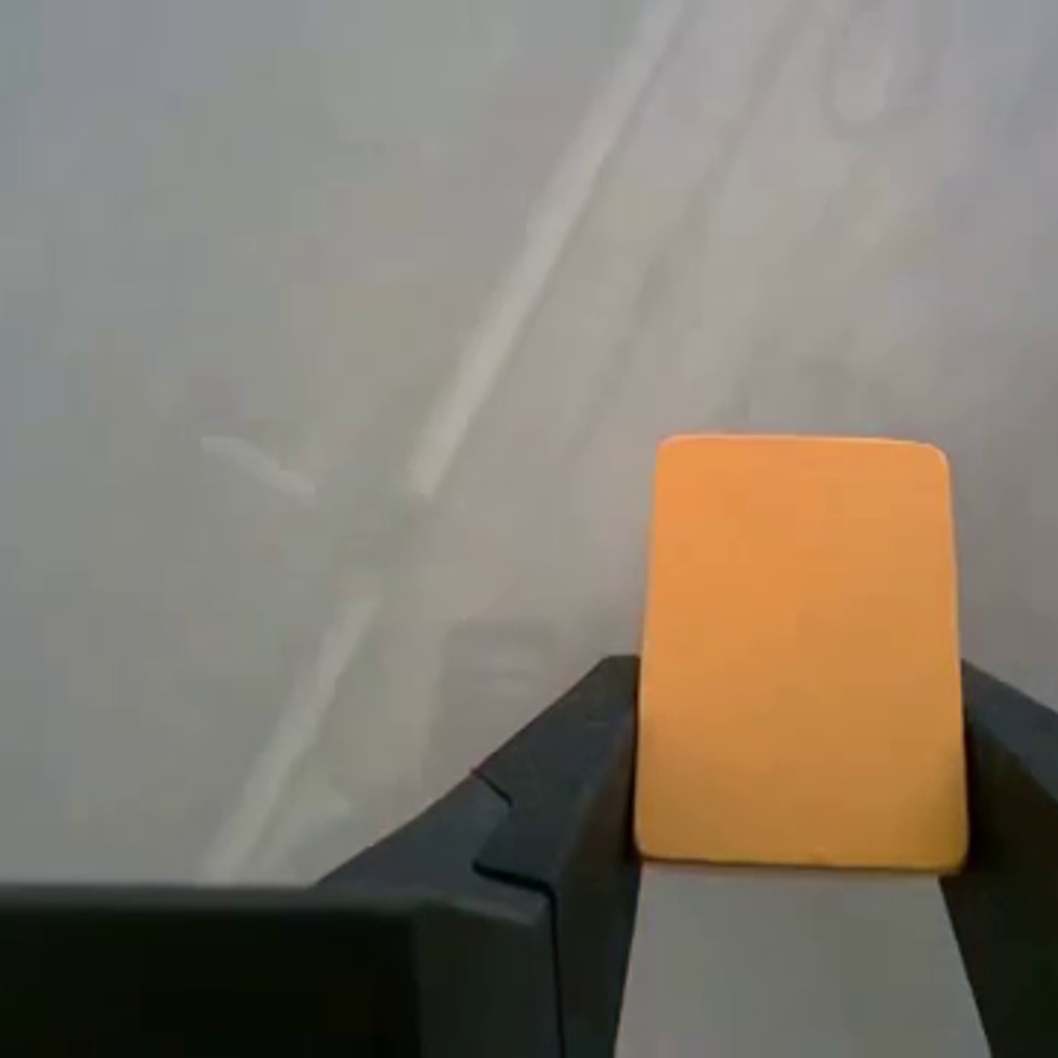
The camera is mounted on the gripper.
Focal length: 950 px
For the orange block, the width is 0.03 metres.
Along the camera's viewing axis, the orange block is 0.08 metres out.
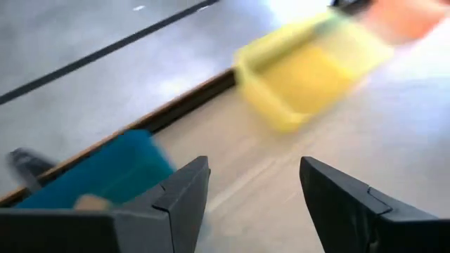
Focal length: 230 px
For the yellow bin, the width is 0.13 metres.
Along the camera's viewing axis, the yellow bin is 0.37 metres out.
